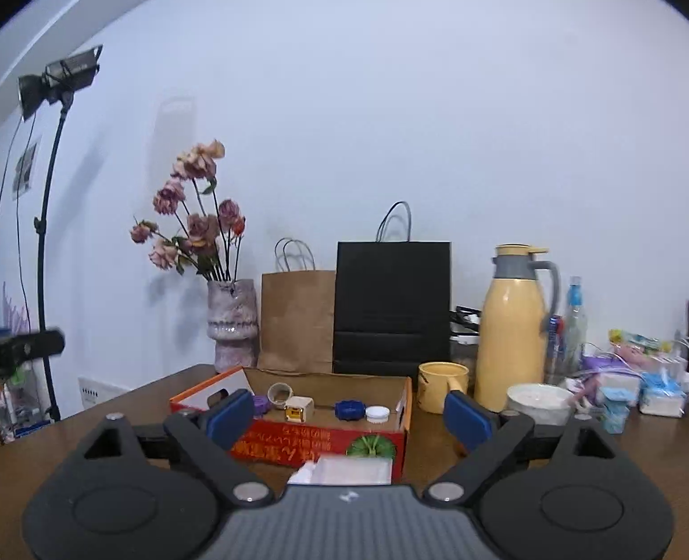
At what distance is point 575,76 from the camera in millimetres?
710

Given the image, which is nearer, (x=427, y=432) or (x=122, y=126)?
(x=427, y=432)

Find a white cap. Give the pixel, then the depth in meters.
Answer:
[377, 413], 0.528 meters

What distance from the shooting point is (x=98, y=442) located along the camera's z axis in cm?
6.2

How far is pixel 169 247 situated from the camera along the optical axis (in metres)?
0.735

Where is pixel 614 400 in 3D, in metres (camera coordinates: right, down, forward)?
(0.444, 0.182, 0.384)

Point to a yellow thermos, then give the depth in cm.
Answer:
(512, 328), 53.3 cm

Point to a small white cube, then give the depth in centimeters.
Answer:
(299, 408), 51.7 centimeters

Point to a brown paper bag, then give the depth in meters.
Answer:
(298,319), 0.798 meters

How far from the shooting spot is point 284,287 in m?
0.827

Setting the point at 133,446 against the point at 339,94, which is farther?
the point at 339,94

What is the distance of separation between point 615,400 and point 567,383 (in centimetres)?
13.0

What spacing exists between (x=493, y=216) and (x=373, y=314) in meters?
0.397

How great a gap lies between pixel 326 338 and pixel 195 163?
0.484 m

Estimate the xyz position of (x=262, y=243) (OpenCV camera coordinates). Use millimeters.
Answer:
(-225, -103, 895)

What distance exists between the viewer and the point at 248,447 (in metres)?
0.377

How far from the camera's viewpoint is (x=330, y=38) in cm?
86.6

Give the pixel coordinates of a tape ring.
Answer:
[280, 392]

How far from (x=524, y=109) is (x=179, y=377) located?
117.7 centimetres

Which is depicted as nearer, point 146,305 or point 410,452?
point 410,452

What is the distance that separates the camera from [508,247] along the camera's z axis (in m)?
0.565

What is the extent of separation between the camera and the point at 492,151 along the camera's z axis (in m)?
0.772

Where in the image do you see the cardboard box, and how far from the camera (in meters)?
[304, 436], 0.361 meters
